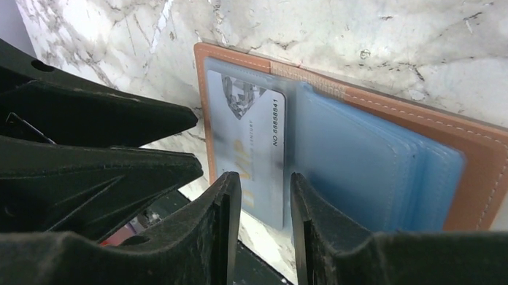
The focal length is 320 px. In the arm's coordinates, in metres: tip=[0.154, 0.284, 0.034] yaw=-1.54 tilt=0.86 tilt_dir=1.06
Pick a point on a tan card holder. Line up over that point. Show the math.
Tan card holder: at (491, 146)
Spot straight below the gripper: (282, 169)
Gap right in the picture: about 0.079 m
Gap up in the picture: about 0.039 m
Picture right, in the arm's axes = (cos(yaw), sin(yaw)) = (cos(-1.54), sin(-1.54)) = (0.031, -1.000)
Picture up, in the arm's axes = (-sin(yaw), cos(yaw)) = (1.000, 0.031)
Move = gap right * picture right + gap up * picture up = 0.079 * (0.031, -1.000) + 0.039 * (1.000, 0.031) = (0.041, -0.078) m
Goal = tip + move = (0.154, 0.284) + (0.041, -0.078) = (0.195, 0.206) m
Length of the move = sqrt(0.041^2 + (-0.078)^2) = 0.088 m
Lined up before moving (within 0.02 m)? 0.088 >= 0.02, so no
